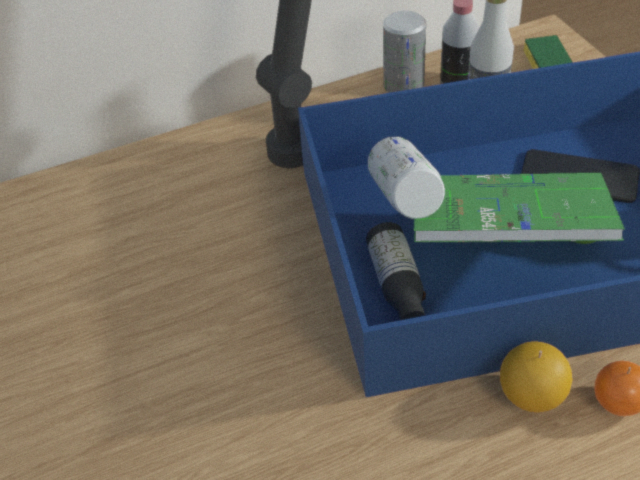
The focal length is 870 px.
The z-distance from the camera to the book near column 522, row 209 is 3.4 feet.
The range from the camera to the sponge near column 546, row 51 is 4.7 feet.
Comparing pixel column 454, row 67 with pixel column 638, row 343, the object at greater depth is pixel column 454, row 67.
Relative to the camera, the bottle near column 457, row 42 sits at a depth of 4.3 feet.
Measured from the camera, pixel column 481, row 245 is 3.8 feet away.
